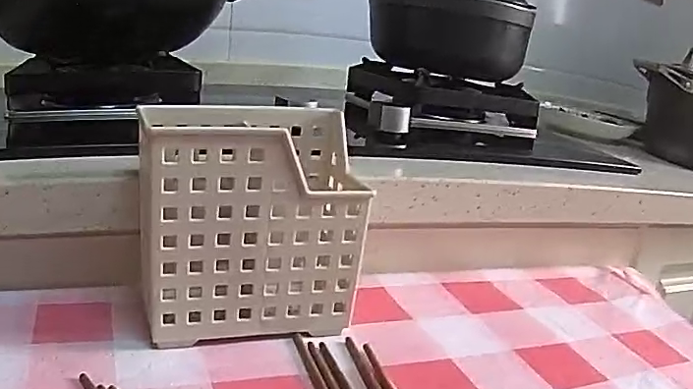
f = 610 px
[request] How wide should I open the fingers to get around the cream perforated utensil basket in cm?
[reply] 14.1
